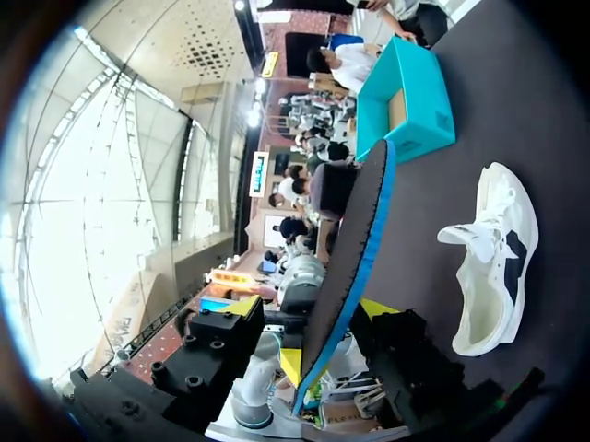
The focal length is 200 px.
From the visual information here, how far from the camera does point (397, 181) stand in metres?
0.61

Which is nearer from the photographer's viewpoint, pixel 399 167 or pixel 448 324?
pixel 448 324

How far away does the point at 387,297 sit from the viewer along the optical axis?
608 millimetres

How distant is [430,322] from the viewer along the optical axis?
0.36m

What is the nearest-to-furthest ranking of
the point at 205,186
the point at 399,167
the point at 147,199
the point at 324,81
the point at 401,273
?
the point at 401,273 → the point at 399,167 → the point at 147,199 → the point at 324,81 → the point at 205,186

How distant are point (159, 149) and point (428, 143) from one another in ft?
19.09

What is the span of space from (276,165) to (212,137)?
2.45 m

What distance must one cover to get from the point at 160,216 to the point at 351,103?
18.228ft

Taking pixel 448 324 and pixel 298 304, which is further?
pixel 448 324

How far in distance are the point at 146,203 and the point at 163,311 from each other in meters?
2.93

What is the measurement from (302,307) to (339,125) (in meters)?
4.59

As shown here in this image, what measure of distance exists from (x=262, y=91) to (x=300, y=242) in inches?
211.82

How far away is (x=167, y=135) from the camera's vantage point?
13.084ft

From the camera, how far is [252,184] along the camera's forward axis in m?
6.77

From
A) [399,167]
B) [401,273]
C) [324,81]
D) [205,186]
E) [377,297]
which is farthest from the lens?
[205,186]

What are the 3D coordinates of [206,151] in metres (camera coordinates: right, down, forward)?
(-3.267, -2.436, 5.347)

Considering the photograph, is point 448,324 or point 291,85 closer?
point 448,324

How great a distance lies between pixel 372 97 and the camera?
622 millimetres

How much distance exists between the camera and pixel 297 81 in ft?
15.71

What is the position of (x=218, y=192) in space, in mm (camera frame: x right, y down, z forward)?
(-3169, -1190, 6269)

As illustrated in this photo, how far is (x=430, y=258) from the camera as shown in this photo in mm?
414

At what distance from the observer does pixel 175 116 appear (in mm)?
4101

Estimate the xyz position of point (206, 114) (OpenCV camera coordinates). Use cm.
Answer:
(-321.2, -353.6, 476.5)
